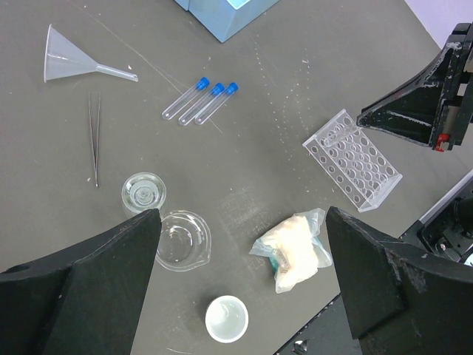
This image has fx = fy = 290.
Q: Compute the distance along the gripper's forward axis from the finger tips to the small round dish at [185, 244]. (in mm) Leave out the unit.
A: 78
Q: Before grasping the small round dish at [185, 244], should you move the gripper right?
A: nope
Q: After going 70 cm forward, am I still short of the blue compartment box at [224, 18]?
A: nope
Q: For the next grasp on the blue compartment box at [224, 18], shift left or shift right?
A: left
